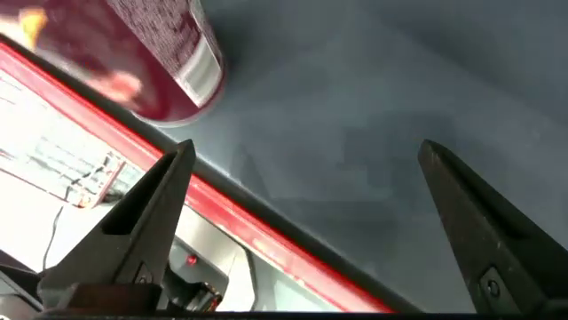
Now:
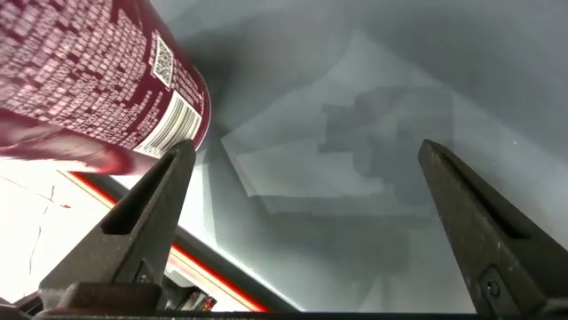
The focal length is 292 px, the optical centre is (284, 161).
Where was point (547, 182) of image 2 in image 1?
[494, 112]
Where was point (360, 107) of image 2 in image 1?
[334, 53]
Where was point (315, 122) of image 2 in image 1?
[296, 66]
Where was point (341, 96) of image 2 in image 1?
[318, 45]
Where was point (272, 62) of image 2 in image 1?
[261, 20]
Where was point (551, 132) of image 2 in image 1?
[498, 72]
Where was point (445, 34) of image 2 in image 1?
out of view
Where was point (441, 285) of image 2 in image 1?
[404, 196]
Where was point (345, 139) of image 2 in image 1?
[322, 79]
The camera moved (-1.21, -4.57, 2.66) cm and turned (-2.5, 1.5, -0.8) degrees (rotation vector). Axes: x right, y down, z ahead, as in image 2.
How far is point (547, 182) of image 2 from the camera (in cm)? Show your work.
Same point in image 1: (494, 112)
Lens distortion: small
Corrected for the turn = (494, 112) rotated by (2.5, -1.5, 0.8) degrees = (485, 103)
Shift in y = 103 - 182 = -79 px
Pixels from centre = 103 - 161 = -58 px
Depth = (focal length × move down - pixels from centre × move ahead) / shift = (292 × (-4.57) - (-58) × 2.66) / (-79) = (-1334.44 - (-154.28)) / (-79) = -1180.16 / (-79) = 14.9 cm
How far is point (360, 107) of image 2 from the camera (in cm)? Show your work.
Same point in image 1: (334, 53)
Lens distortion: small
Corrected for the turn = (334, 53) rotated by (2.5, -1.5, 0.8) degrees = (329, 39)
Shift in y = 39 - 107 = -68 px
Pixels from centre = 39 - 161 = -122 px
Depth = (focal length × move down - pixels from centre × move ahead) / shift = (292 × (-4.57) - (-122) × 2.66) / (-68) = (-1334.44 - (-324.52)) / (-68) = -1009.92 / (-68) = 14.9 cm
